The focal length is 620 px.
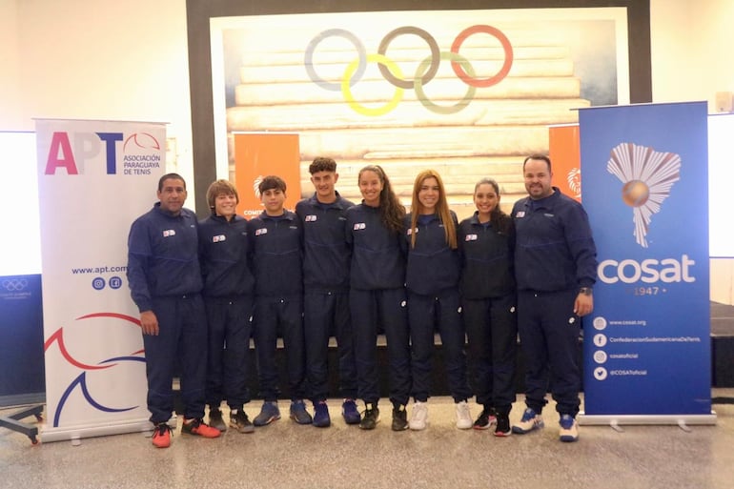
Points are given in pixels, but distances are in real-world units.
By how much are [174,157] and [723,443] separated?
19.3 ft

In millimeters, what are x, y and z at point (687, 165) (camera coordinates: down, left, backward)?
(-484, -1961, -3777)

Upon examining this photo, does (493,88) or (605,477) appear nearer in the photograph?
(605,477)

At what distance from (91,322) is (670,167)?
3.75 meters

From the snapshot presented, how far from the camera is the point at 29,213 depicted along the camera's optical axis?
14.4 ft

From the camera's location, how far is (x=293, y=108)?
7094 millimetres

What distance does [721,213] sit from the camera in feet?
14.3

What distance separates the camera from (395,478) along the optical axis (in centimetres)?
310

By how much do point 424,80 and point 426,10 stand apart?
2.59ft

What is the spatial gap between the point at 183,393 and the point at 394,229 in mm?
1660

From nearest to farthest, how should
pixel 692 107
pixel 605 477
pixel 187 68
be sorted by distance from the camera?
pixel 605 477, pixel 692 107, pixel 187 68

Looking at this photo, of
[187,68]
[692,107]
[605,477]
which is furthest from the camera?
[187,68]

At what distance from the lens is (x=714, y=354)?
4633mm

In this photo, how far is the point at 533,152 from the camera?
284 inches

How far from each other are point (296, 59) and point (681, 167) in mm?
4554

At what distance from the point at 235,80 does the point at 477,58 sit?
2.77m

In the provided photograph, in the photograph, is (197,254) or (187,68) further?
(187,68)

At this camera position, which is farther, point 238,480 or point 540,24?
point 540,24

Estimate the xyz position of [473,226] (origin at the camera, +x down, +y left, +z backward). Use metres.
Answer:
(-0.11, -0.65, -3.80)

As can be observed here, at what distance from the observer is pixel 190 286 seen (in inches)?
148

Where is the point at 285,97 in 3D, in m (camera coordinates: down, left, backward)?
(-1.68, 0.93, -7.09)

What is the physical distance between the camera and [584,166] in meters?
3.86

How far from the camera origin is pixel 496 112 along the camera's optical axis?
7148 mm
